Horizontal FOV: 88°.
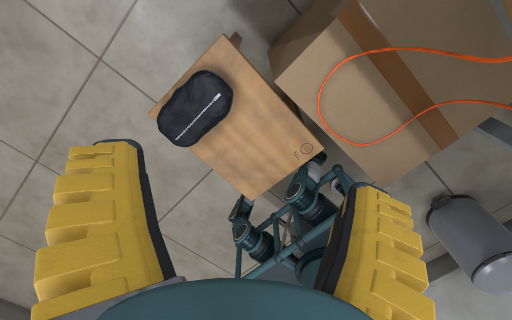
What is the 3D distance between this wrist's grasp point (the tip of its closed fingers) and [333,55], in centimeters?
54.1

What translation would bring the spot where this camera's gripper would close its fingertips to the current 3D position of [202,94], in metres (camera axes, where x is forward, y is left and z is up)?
(0.468, 0.113, 0.161)

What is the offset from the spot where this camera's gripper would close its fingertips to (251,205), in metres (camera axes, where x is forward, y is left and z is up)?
(0.977, 0.014, -0.170)

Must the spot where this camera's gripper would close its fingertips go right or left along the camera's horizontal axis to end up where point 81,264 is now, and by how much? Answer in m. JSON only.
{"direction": "left", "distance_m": 0.033}

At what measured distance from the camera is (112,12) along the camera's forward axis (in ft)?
2.937

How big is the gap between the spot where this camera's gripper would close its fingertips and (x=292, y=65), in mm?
522

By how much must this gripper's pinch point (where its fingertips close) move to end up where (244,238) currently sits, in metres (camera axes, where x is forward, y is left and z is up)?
(0.718, 0.031, -0.229)

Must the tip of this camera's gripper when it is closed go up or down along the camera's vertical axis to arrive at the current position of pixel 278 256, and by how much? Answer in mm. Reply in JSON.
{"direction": "down", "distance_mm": 268}

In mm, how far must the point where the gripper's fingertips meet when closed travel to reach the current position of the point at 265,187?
661

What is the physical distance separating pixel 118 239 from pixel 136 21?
1046 millimetres

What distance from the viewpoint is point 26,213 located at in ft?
4.423

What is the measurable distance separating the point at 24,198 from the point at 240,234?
3.838 ft

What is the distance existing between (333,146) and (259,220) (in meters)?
0.537

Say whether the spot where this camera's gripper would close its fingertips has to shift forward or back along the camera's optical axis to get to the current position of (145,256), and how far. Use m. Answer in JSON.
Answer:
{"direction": "back", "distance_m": 0.053}

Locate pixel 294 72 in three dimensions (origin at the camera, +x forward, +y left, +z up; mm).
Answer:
(589, -85, 193)

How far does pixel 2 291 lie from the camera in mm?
1678

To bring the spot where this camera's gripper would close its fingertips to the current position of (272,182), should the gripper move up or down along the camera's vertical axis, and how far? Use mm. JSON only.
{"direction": "down", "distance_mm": 48}

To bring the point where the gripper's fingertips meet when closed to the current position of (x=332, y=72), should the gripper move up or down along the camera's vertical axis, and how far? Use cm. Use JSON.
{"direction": "up", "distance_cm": 20.8}

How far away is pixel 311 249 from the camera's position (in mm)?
766

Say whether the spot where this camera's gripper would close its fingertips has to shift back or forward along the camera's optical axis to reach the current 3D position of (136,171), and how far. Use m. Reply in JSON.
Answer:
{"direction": "back", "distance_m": 0.025}
